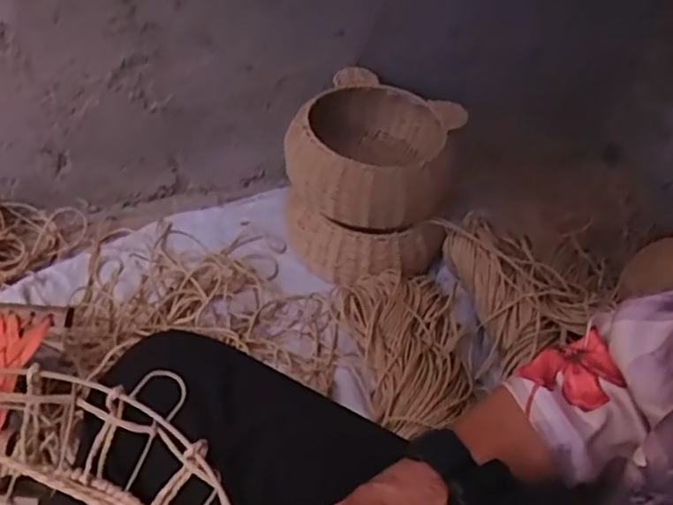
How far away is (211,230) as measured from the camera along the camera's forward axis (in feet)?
4.299

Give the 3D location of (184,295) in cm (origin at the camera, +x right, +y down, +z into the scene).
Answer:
(-27.4, 7.7, 113.4)

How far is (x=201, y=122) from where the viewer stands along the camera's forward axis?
1.306 meters

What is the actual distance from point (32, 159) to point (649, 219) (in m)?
1.308

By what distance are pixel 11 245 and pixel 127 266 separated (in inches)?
8.72

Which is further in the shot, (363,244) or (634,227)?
(634,227)

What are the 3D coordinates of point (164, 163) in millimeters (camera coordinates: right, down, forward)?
(-366, -189, 1345)

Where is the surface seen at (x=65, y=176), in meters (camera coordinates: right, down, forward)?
(-0.540, -0.152, 1.260)

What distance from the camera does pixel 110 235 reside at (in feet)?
4.224

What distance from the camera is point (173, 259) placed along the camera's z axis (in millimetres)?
1229

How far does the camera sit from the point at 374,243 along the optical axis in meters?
1.178

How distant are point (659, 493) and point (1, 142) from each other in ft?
3.946

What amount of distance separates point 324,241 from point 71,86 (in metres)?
0.550

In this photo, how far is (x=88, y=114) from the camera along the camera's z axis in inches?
46.47

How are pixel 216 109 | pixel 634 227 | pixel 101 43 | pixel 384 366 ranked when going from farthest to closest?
1. pixel 634 227
2. pixel 216 109
3. pixel 101 43
4. pixel 384 366

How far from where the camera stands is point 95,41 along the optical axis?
43.72 inches

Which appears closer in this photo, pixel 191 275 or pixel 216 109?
pixel 191 275

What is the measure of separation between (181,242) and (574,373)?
0.970 m

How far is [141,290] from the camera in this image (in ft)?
3.733

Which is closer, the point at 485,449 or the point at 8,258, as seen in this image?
the point at 485,449

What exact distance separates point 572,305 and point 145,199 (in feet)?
2.954

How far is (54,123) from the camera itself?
46.64 inches

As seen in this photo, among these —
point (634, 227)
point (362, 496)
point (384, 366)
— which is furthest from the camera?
point (634, 227)
